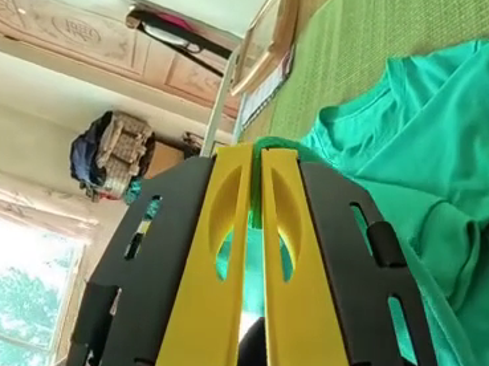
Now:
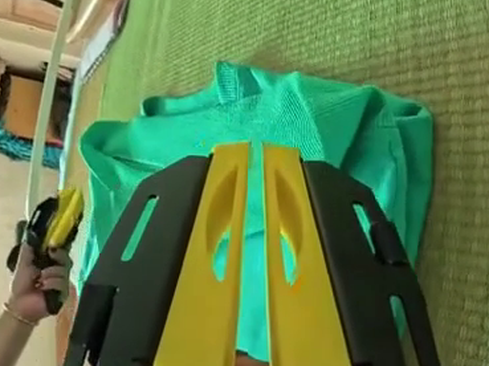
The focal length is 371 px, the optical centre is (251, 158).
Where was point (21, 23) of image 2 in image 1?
[173, 94]
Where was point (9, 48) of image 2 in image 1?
[158, 116]
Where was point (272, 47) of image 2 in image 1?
[423, 45]
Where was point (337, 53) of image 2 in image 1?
[464, 33]
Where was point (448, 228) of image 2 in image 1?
out of view
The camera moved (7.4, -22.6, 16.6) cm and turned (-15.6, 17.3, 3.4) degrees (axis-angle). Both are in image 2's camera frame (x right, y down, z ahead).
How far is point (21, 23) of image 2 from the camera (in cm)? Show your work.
Match in image 1: (173, 94)
Lens distortion: too large to triangulate
Depth by eye ≈ 190.3 cm
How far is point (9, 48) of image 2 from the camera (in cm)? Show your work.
Match in image 1: (158, 116)
Lens distortion: too large to triangulate
Depth by eye ≈ 200.9 cm
